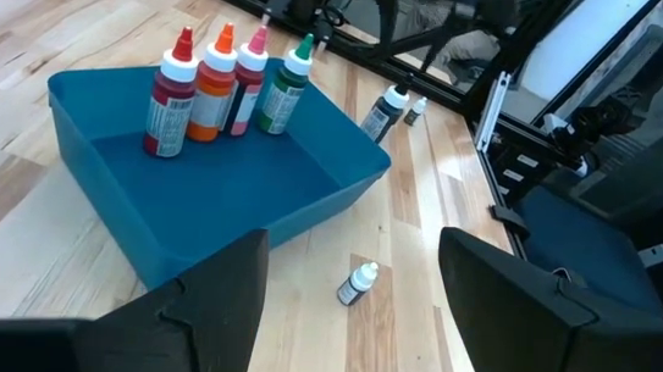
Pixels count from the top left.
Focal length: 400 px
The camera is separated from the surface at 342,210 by 41.5 centimetres.
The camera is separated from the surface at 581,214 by 149.8 centimetres.
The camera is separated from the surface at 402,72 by 74.7 centimetres.
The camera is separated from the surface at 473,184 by 60.1 centimetres.
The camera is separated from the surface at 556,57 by 320.7 centimetres.
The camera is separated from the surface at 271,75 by 46.0 centimetres.
